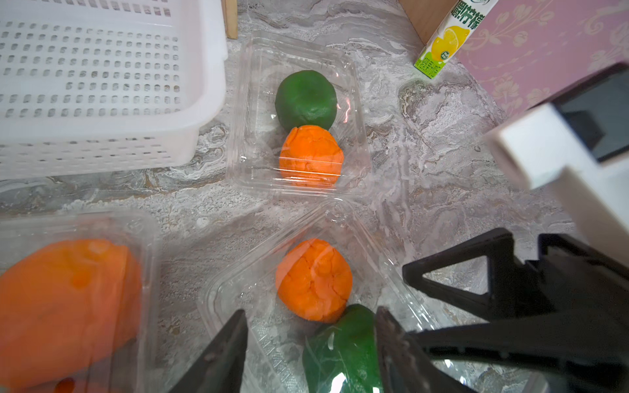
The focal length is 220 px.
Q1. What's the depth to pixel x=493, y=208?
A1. ~0.327 meters.

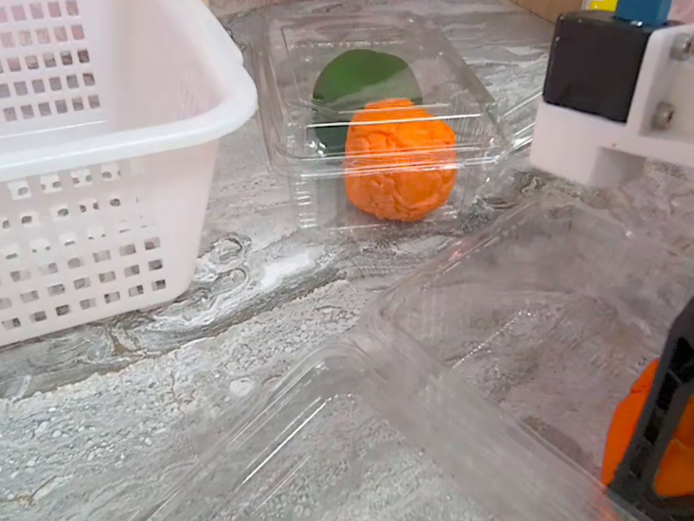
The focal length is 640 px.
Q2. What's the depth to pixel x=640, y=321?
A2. ~0.323 meters.

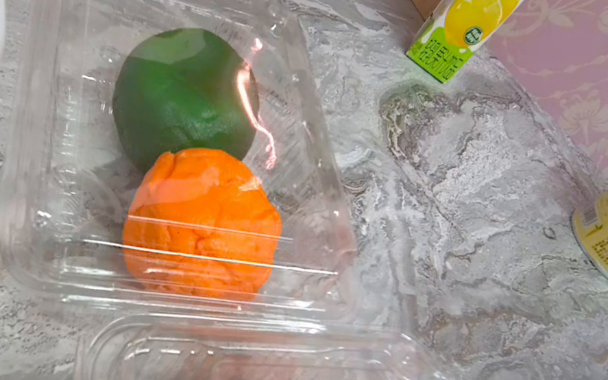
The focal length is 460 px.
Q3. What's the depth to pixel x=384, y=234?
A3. ~0.312 meters.

